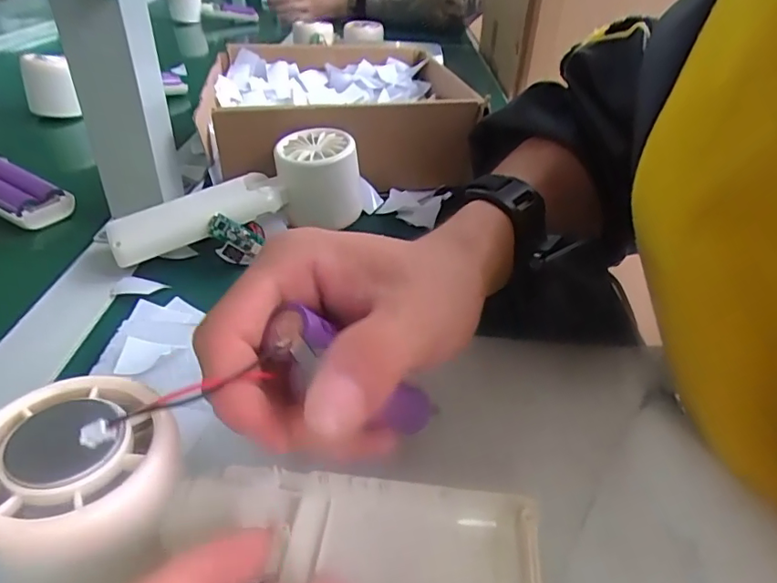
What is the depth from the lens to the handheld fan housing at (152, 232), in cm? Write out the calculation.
Opposite edges: (105, 226), (360, 181)
Real span across the view ≈ 17.0 cm
Span in pixels = √((360 − 105)² + (226 − 181)²) = 259 px
Focal length ≈ 530 px
Depth = focal length × real span / span in pixels = 530 × 17.0 / 259 = 34.8 cm
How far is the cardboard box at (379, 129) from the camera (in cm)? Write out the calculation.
Opposite edges: (197, 106), (481, 119)
Real span across the view ≈ 25.6 cm
Span in pixels = √((481 − 197)² + (119 − 106)²) = 284 px
Depth = focal length × real span / span in pixels = 530 × 25.6 / 284 = 47.8 cm
